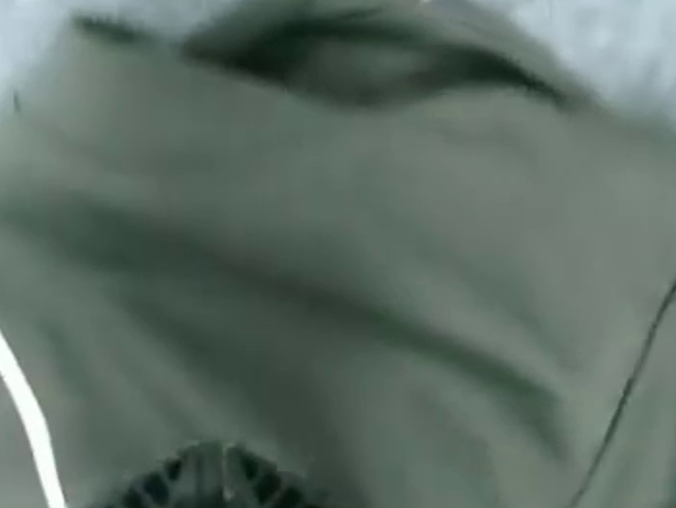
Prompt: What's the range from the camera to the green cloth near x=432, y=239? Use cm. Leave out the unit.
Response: 16.2

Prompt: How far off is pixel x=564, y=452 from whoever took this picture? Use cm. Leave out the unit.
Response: 15.8

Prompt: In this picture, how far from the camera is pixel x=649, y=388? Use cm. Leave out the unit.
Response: 16.1

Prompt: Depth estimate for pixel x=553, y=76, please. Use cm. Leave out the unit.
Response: 17.3

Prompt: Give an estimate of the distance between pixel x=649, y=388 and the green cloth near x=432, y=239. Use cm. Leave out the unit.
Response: 4.7

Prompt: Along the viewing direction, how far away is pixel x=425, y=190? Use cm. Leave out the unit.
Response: 16.3

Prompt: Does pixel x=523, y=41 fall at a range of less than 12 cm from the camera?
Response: No.

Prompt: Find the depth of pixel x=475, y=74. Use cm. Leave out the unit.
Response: 17.4

